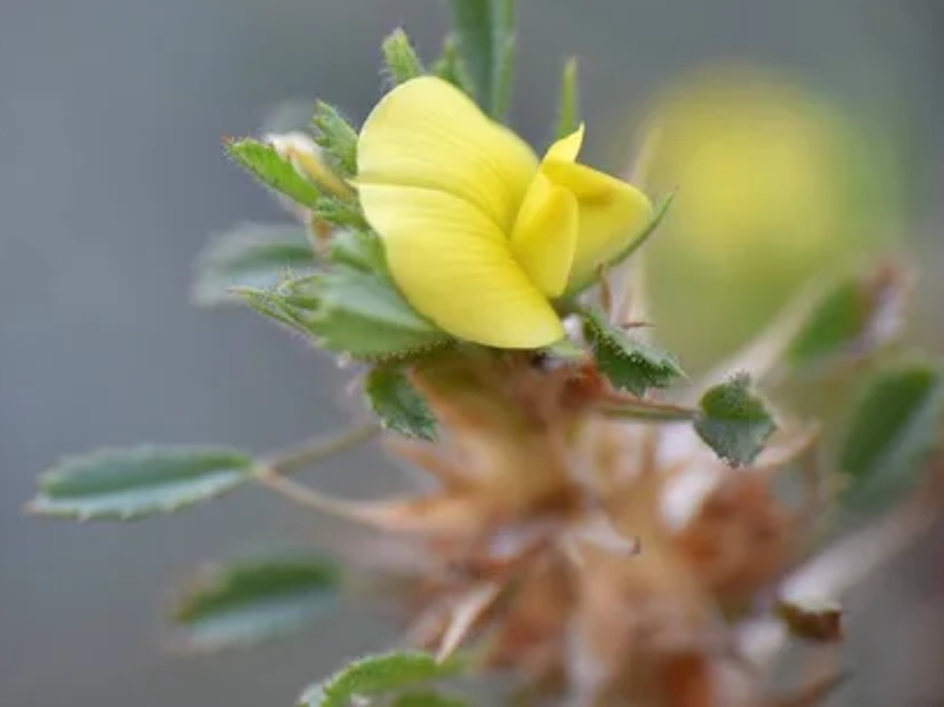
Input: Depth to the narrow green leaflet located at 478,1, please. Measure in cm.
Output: 10.4 centimeters
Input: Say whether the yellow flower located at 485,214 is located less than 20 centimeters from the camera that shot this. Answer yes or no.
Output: yes
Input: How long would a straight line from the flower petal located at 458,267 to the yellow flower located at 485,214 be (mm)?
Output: 4 millimeters
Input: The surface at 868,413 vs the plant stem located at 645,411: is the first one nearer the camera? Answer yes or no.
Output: no
